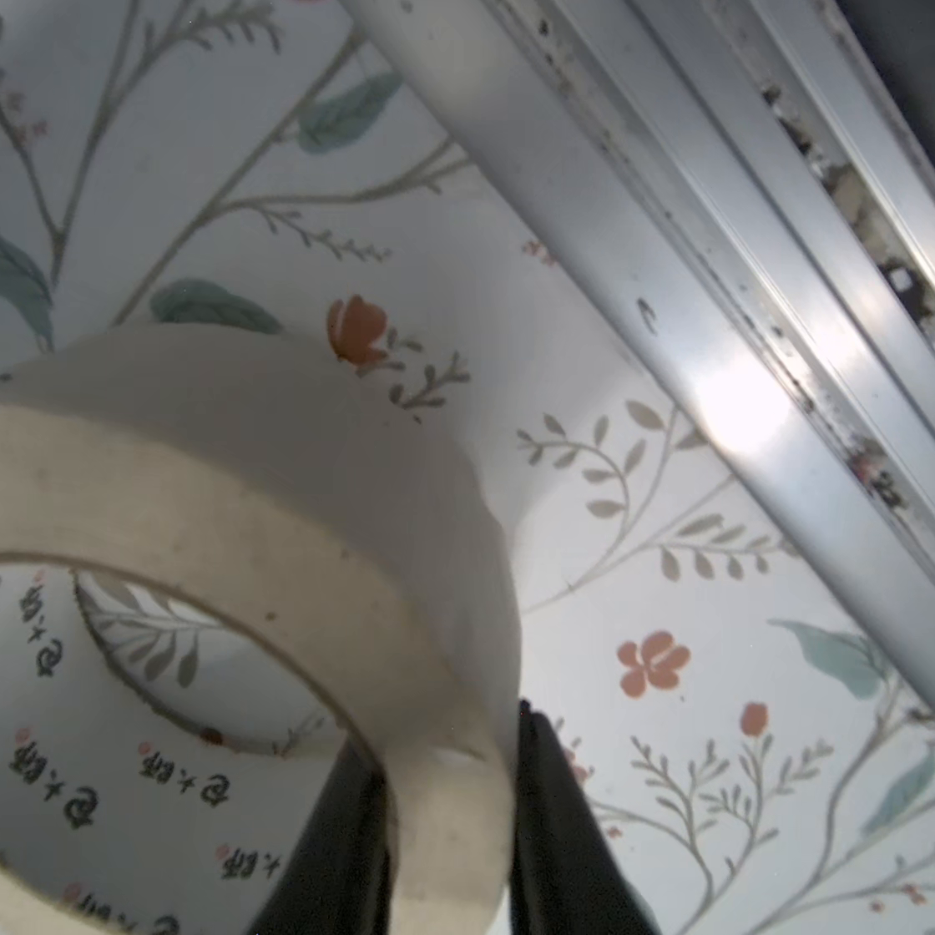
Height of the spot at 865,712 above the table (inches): 0
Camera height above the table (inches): 4
